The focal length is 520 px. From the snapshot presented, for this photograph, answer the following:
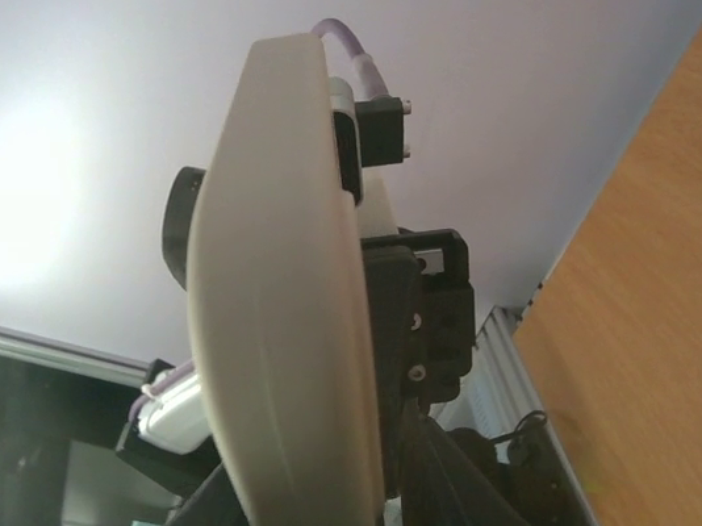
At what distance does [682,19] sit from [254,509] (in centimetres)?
73.3

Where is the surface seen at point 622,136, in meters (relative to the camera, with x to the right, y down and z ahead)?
(0.349, -0.163, 0.666)

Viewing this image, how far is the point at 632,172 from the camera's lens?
0.58 meters

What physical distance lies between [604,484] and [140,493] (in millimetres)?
3601

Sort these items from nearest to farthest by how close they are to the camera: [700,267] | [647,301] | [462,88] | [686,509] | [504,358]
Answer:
[686,509], [700,267], [647,301], [462,88], [504,358]

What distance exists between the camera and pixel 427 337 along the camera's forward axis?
0.21 meters

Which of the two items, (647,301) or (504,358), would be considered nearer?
(647,301)

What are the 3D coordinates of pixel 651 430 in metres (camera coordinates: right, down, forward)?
(0.269, 0.150, 0.465)

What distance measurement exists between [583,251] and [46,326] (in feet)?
2.61

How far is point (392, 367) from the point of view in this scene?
0.15 m

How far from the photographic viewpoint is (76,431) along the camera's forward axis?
2.984ft

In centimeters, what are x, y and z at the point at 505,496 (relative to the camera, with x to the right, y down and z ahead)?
(15.6, 23.5, 52.2)

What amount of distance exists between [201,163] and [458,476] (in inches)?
25.94

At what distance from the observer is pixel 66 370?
0.83 m

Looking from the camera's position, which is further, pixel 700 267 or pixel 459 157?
pixel 459 157

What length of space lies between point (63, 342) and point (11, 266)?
0.15 metres

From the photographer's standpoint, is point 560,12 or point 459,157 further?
point 459,157

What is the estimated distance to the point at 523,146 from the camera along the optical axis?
2.223 feet

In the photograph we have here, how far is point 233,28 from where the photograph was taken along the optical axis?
592mm

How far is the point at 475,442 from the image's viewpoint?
53.5 centimetres

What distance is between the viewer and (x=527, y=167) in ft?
2.27

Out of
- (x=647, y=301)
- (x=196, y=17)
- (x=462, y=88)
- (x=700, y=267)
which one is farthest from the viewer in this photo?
(x=462, y=88)

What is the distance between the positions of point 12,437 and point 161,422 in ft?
11.59
